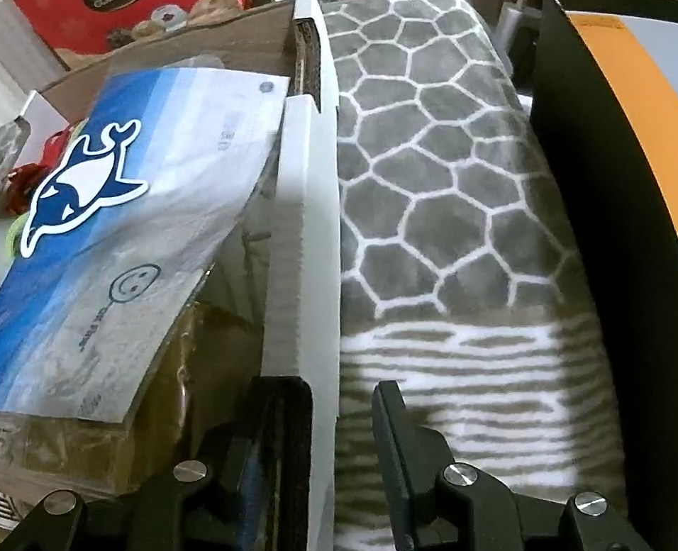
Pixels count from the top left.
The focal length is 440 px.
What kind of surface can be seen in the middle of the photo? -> It is a soft-looking grey and white fabric with an animal-style pattern of patches and stripes.
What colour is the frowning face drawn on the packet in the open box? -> The face drawn on the packet is actually smiling, not frowning, and it is dark blue.
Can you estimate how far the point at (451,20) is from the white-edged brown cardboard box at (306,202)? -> 20.0 centimetres
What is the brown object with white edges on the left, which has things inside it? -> It is an open cardboard box.
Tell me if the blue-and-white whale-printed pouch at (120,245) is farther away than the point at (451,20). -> Nope
